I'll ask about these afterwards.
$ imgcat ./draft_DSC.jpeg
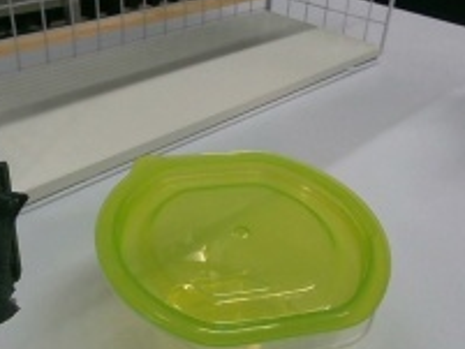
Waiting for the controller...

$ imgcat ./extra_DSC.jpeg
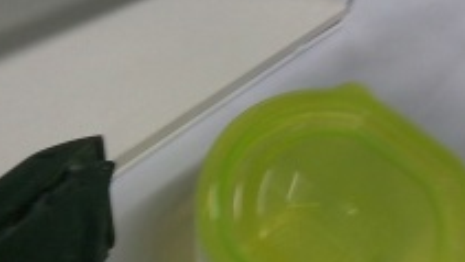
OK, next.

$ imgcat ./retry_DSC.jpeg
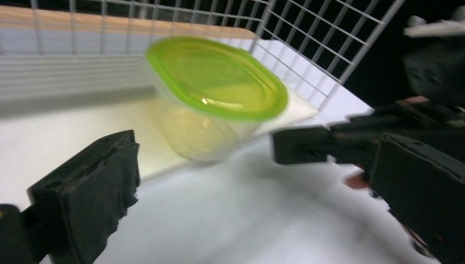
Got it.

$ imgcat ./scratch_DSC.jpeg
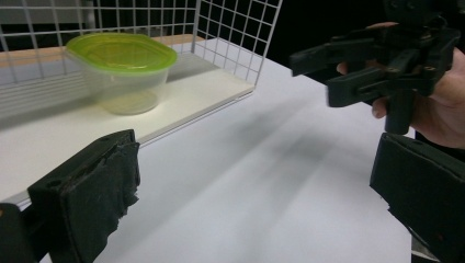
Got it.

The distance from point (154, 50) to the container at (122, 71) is 77 millimetres.
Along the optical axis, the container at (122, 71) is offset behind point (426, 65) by 37 millimetres.
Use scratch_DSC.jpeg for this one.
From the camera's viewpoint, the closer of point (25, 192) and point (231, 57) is point (25, 192).
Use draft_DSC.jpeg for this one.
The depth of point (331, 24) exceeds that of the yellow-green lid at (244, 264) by 420 millimetres.
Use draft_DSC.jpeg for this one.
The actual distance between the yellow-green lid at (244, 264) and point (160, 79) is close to 262 millimetres.
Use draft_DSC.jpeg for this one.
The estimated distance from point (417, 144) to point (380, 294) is 239 millimetres.
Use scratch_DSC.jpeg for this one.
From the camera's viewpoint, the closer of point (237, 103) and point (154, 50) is point (154, 50).
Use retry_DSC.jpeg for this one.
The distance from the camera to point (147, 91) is 225 millimetres.
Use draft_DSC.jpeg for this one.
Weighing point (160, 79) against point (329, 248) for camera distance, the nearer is point (329, 248).
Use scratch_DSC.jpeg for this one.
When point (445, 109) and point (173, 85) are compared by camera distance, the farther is point (173, 85).
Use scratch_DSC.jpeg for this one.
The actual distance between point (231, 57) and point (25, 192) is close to 430 millimetres.
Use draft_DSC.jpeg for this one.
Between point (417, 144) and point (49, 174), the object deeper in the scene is point (417, 144).
